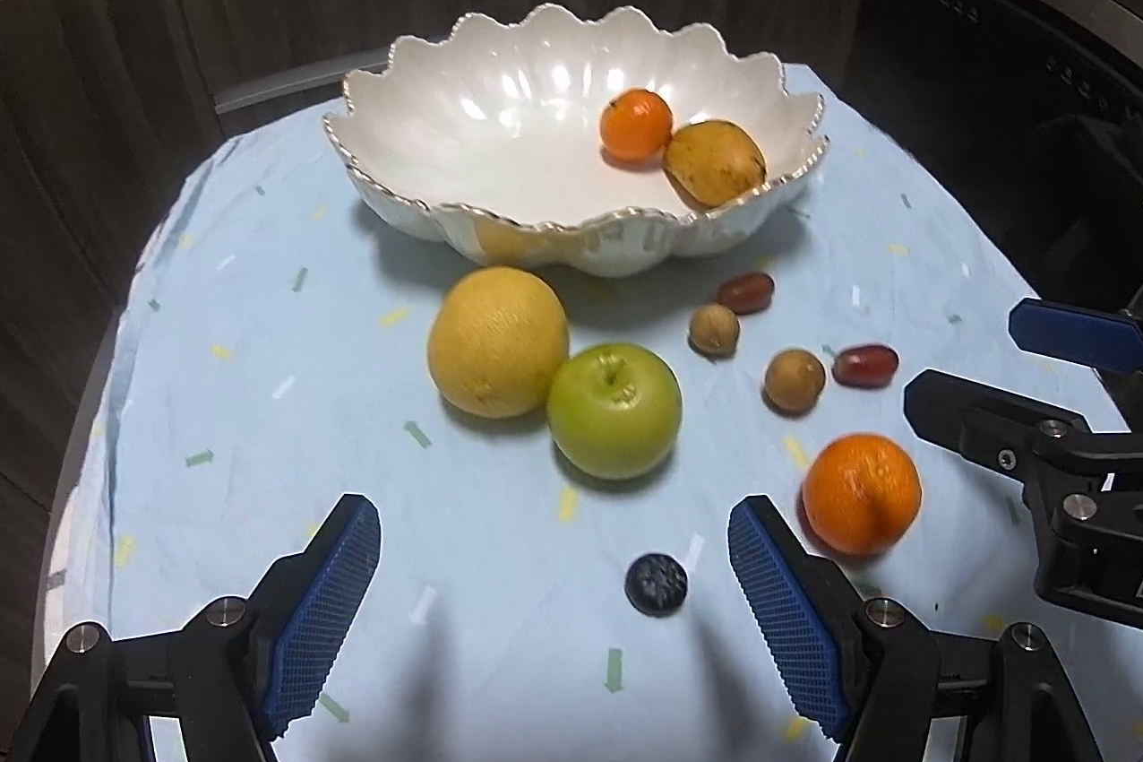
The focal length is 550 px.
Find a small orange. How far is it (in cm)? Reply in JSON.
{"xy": [636, 125], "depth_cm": 30.1}
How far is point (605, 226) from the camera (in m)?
0.198
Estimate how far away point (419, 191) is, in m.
0.299
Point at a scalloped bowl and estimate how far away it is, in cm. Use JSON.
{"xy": [471, 145], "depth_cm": 34.6}
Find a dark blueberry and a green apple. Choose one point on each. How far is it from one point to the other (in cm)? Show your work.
Dark blueberry: at (656, 583), depth ≈ 16.4 cm
Green apple: at (615, 404), depth ≈ 17.8 cm
Offset across the image ≈ 5.8 cm
Depth offset = 17.8 - 16.4 = 1.4 cm
Distance = √(offset across the image² + depth offset²) = √(5.8² + 1.4²) = 6.0 cm
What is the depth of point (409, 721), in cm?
14.5
